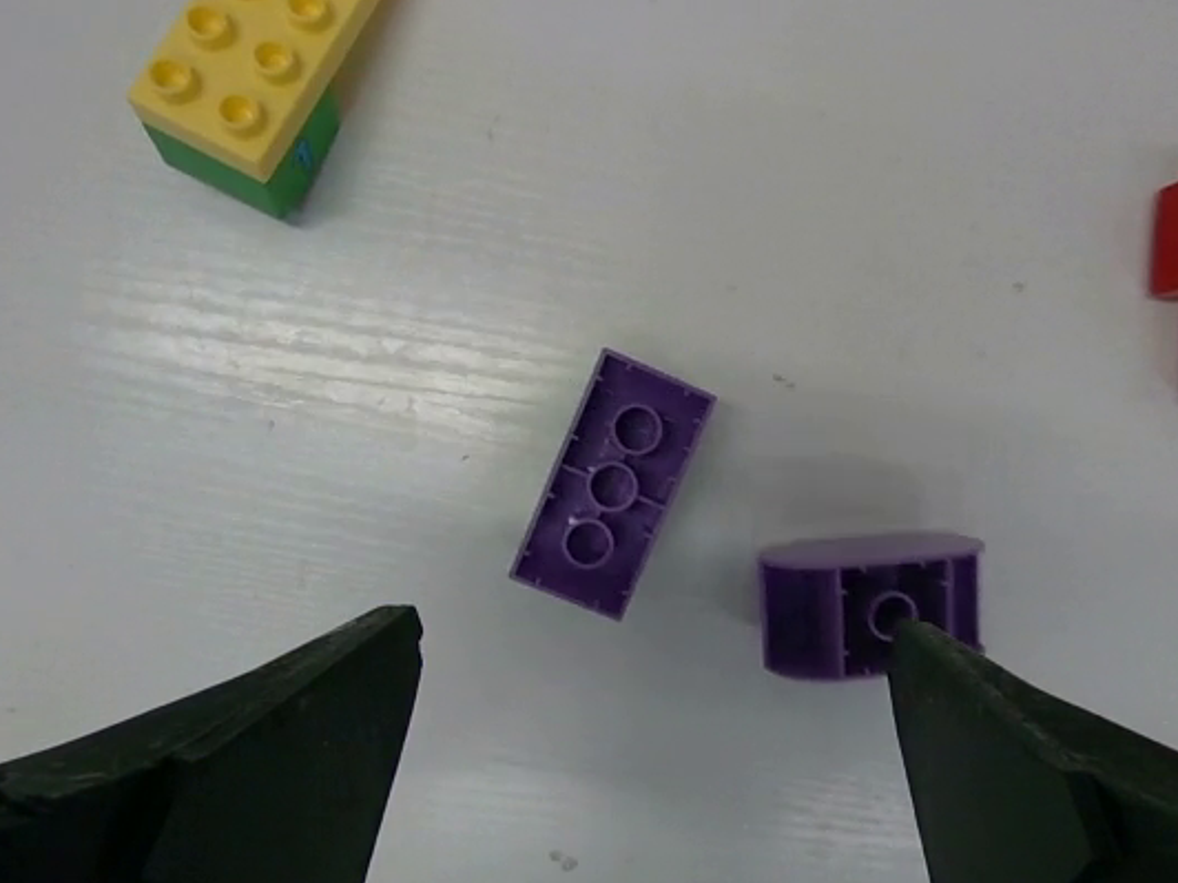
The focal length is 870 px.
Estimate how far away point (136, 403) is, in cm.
23.6
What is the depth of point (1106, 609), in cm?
27.7
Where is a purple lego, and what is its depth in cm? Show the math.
Location: (636, 428)
Endpoints: (564, 598), (660, 372)
Span in pixels = sqrt((660 - 564)**2 + (598 - 372)**2) = 246 px
Actual span ~ 6.3 cm
Distance from the camera = focal length * actual span / span in pixels = 870 * 6.3 / 246 = 22.3 cm
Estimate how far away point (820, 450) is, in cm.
25.9
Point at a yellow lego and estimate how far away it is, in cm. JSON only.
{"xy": [238, 74], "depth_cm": 20.0}
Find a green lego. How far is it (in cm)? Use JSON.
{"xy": [282, 191], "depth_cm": 21.9}
